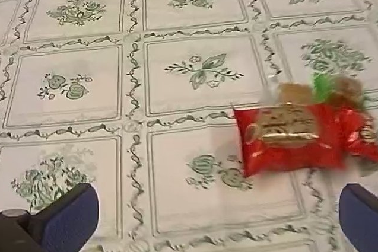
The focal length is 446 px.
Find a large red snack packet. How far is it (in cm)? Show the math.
Position in the image: (287, 136)
Opposite edges: (286, 104), (292, 169)
Apparent size = sqrt((292 - 286)^2 + (169 - 104)^2) = 65 px
Real size: about 3.8 cm
Distance from the camera = focal length * real size / apparent size = 446 * 3.8 / 65 = 26.1 cm
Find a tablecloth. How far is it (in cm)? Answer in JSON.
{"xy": [89, 87], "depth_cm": 31.0}
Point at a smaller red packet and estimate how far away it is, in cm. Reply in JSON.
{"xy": [362, 133], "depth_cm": 25.2}
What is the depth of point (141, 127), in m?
0.28
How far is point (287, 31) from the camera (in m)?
0.35
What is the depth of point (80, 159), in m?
0.26
